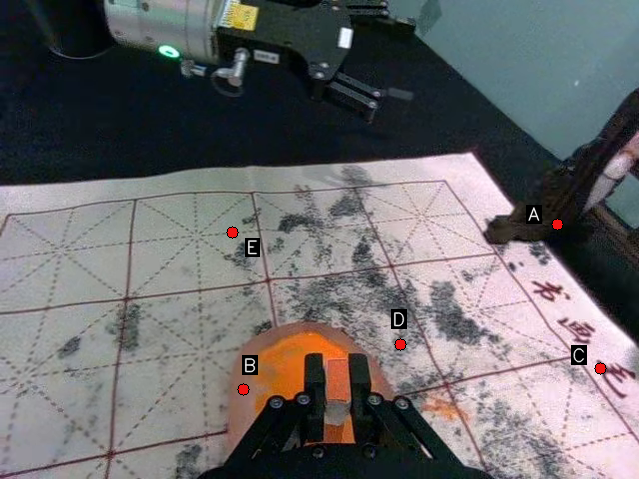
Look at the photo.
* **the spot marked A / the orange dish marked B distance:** 28.7 cm.
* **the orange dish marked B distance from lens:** 22.2 cm.
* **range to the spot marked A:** 33.1 cm.
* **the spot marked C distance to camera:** 26.5 cm.
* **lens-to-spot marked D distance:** 26.6 cm.
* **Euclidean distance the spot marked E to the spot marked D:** 15.8 cm.
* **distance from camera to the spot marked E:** 32.0 cm.
